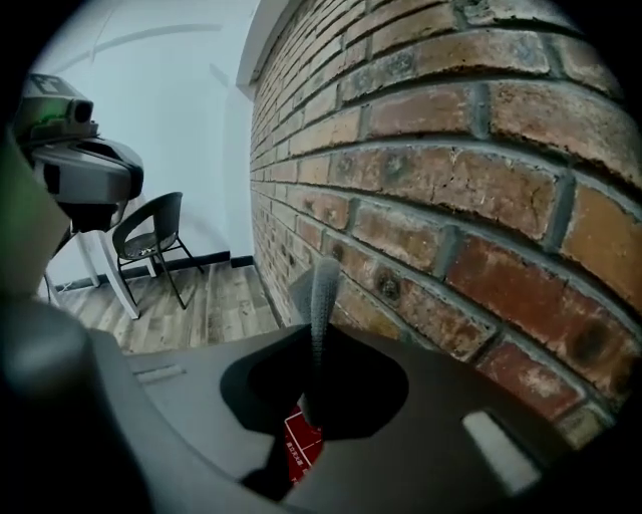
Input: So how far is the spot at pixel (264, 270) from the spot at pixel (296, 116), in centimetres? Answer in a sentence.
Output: The spot at pixel (264, 270) and the spot at pixel (296, 116) are 81.0 centimetres apart.
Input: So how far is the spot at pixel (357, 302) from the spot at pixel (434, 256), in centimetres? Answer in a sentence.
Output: The spot at pixel (357, 302) and the spot at pixel (434, 256) are 12.6 centimetres apart.
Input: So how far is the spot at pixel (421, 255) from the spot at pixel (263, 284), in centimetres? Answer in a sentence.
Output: The spot at pixel (421, 255) and the spot at pixel (263, 284) are 101.8 centimetres apart.
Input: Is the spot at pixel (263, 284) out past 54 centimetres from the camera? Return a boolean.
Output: True
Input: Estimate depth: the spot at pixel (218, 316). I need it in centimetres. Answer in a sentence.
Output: From where the picture was taken, the spot at pixel (218, 316) is about 74.6 centimetres away.
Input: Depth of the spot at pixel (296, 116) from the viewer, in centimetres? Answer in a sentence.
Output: Relative to the camera, the spot at pixel (296, 116) sits at a depth of 27.6 centimetres.
